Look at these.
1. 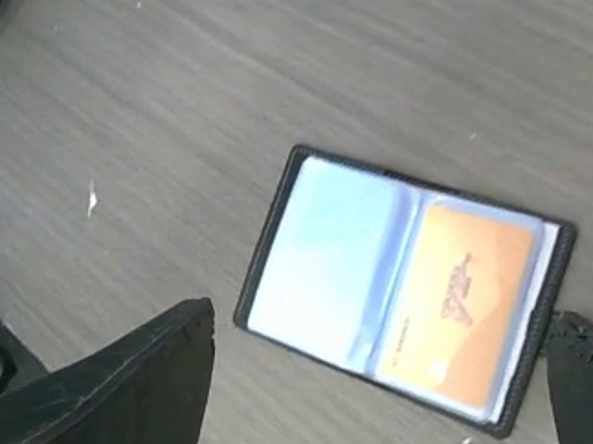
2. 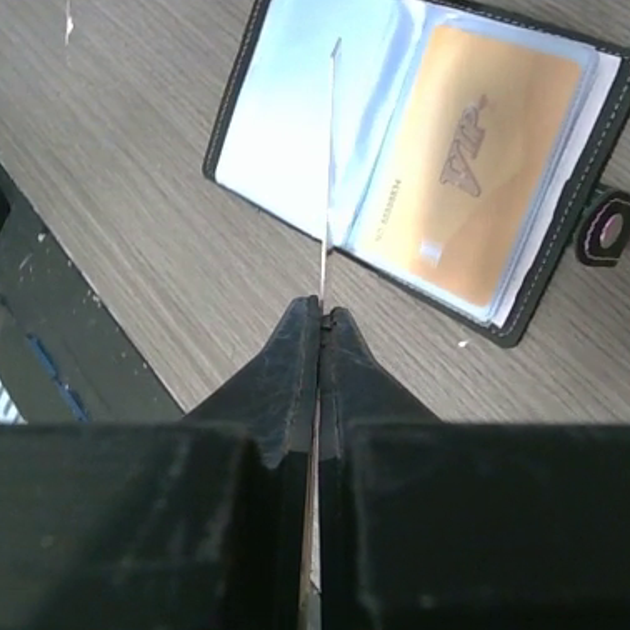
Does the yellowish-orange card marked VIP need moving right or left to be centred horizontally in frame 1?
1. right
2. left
2. left
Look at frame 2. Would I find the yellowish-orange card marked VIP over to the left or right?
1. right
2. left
1. right
